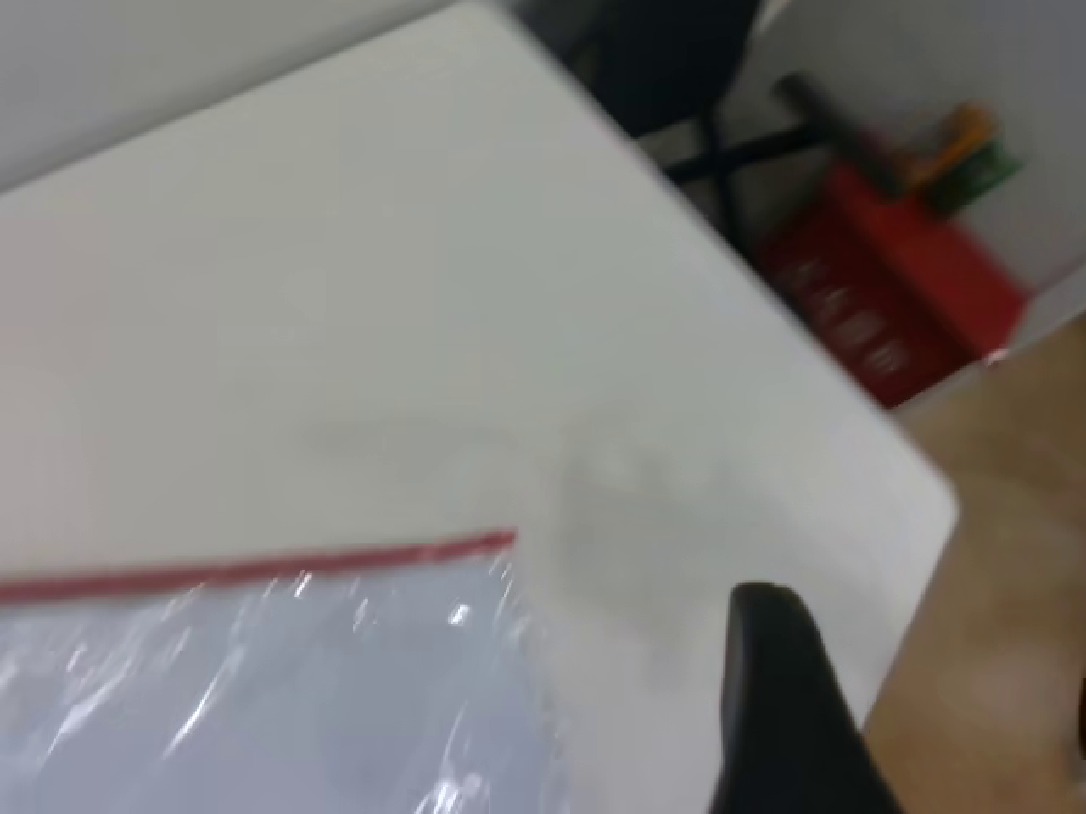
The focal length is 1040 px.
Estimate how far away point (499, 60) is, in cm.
87.4
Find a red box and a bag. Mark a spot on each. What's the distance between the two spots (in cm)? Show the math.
Red box: pixel (883, 289), depth ≈ 170.8 cm
Bag: pixel (253, 696), depth ≈ 52.4 cm
Gap across the image ≈ 77.3 cm
Depth gap = 170.8 - 52.4 = 118.4 cm
Total distance = sqrt(gap across the image^2 + depth gap^2) = sqrt(77.3^2 + 118.4^2) = 141.4 cm
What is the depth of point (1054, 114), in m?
1.491
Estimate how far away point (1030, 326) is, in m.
1.701
